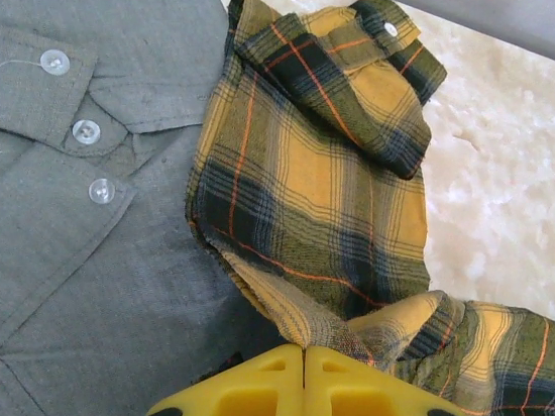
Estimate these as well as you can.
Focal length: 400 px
Query: How wide is the white button at (102, 189), so I know how far to open the claw? Reply in plain English.
Result: Measured across, the white button at (102, 189) comes to 1.1 centimeters.
Query: Estimate the distance from the camera to the grey shirt at (109, 312). Reply in plain English.
Result: From the look of it, the grey shirt at (109, 312) is 17.3 centimeters from the camera.
Query: Which one is closer to the lens, the plaid shirt at (306, 189) or the pale button at (56, 63), in this image? Reply in plain English.
Result: The nearer to the camera, of the plaid shirt at (306, 189) and the pale button at (56, 63), is the pale button.
Query: For the log: distance between the pale button at (56, 63) and the grey shirt at (109, 312)? Reply in plain English.
Result: The Euclidean distance from the pale button at (56, 63) to the grey shirt at (109, 312) measures 11.5 centimeters.
